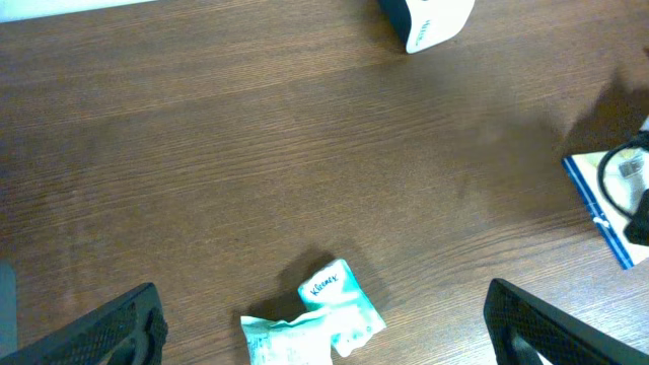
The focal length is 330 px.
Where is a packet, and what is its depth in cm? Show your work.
Position in the image: (330, 290)
Endpoints: (318, 272), (364, 343)
Size in pixels = sqrt((364 - 318)^2 + (343 - 272)^2) = 85 px
Actual size: about 7.7 cm
Distance from the camera = focal length * actual size / size in pixels = 330 * 7.7 / 85 = 29.9 cm
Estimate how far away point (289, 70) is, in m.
0.40
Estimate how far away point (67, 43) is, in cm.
38.3
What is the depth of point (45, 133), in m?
0.35
